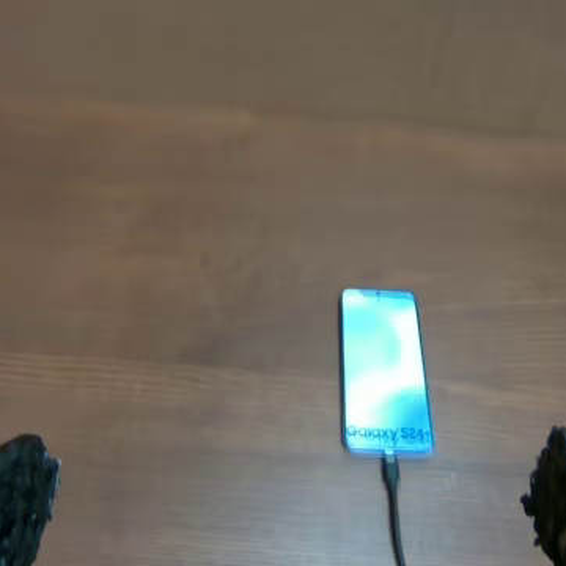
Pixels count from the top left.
**How wide does the phone at (385, 392) measure, in centimeters?**
7.2

